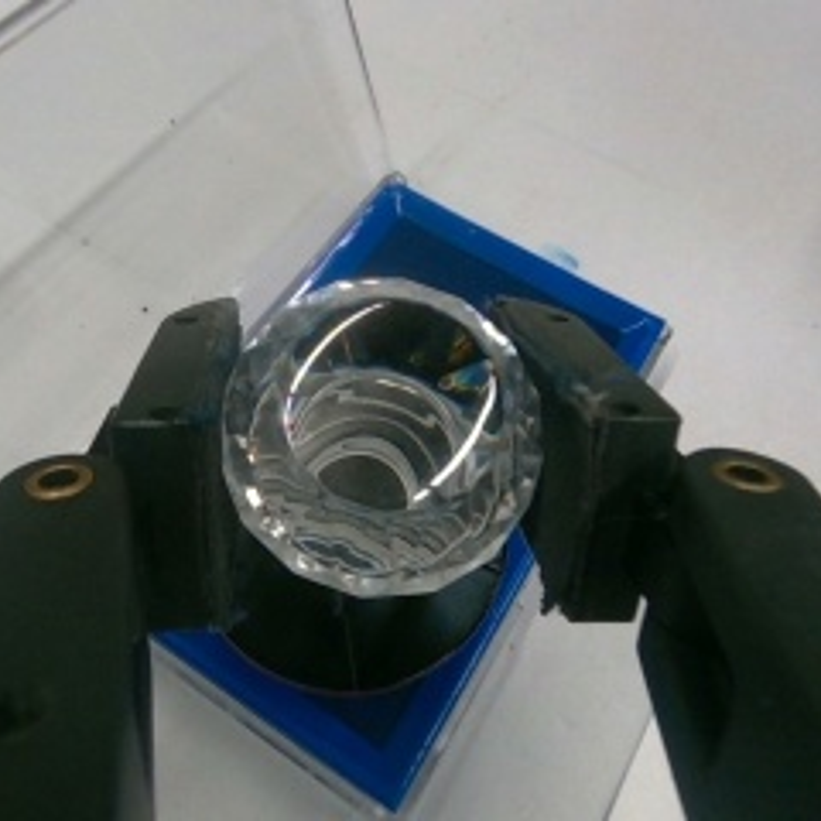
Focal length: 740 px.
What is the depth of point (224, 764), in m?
0.150
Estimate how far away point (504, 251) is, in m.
0.196
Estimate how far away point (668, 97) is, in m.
0.250
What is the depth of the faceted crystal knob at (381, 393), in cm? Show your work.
True size ≈ 4.2 cm
Edge pixels: (381, 282), (381, 593)
Size in the image = 593 - 282 = 311 px
Distance = focal length * true size / size in the image = 740 * 4.2 / 311 = 10.0 cm
